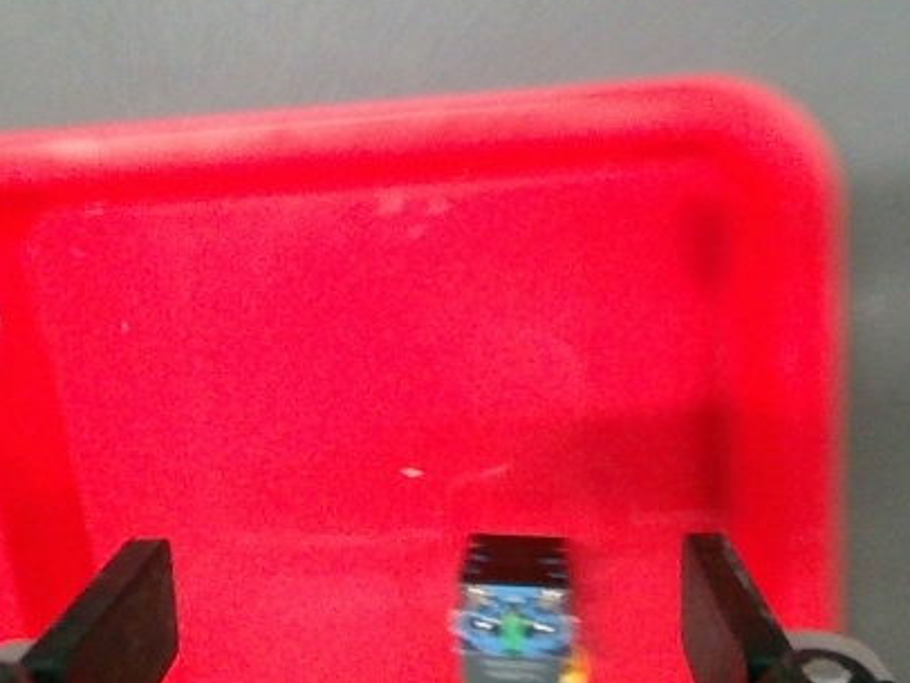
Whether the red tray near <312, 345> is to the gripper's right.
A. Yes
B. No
B
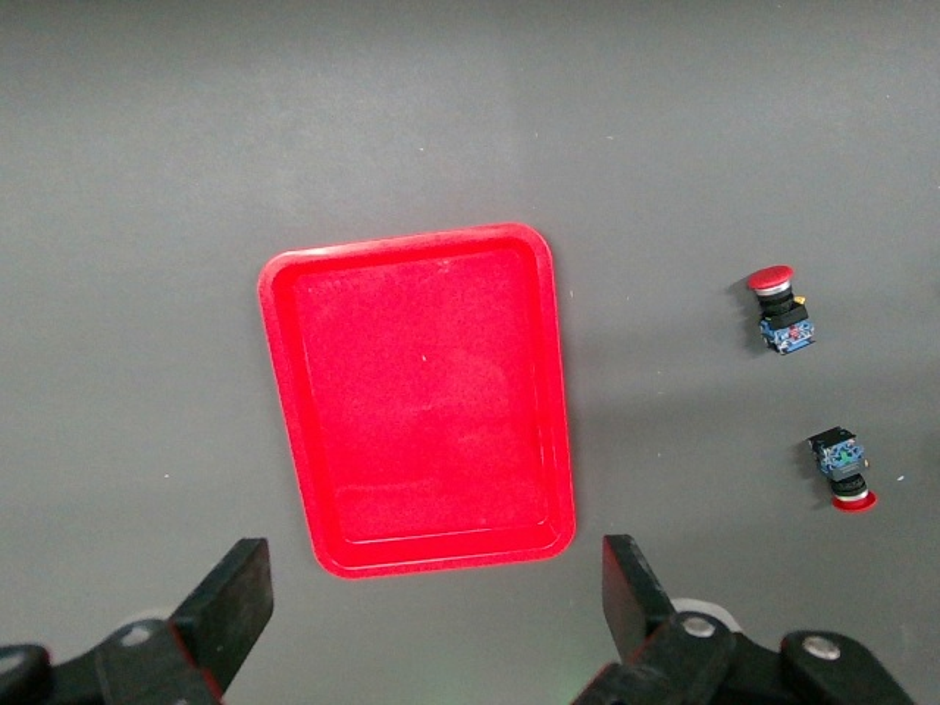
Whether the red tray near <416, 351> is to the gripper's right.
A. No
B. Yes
A
